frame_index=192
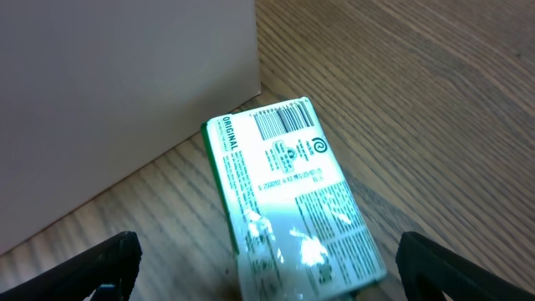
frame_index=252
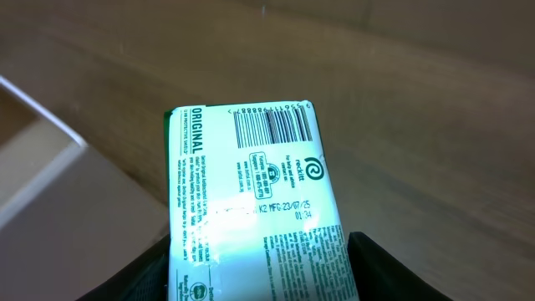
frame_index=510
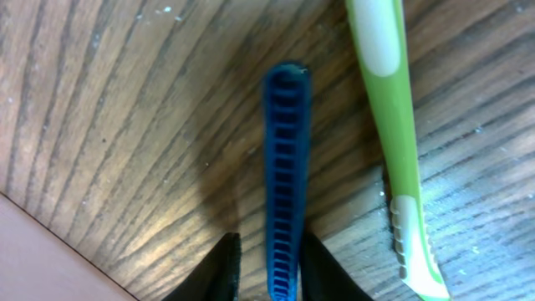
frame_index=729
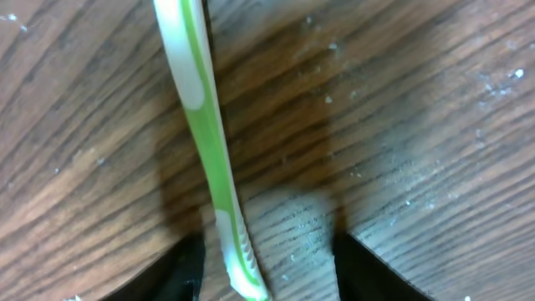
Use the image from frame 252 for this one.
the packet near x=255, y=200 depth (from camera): 3.1 inches
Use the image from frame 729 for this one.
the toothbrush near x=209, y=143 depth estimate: 3.1 inches
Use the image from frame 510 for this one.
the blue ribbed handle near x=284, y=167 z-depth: 2.9 inches
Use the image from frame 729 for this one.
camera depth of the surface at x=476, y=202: 3.5 inches
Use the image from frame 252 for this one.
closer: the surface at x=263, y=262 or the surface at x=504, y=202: the surface at x=263, y=262
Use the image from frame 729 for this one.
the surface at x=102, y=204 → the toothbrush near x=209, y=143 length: 2.0 inches
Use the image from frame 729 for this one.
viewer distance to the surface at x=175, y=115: 3.2 inches
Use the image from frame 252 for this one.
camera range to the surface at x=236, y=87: 10.6 inches
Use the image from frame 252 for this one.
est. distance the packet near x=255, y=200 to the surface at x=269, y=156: 0.6 inches
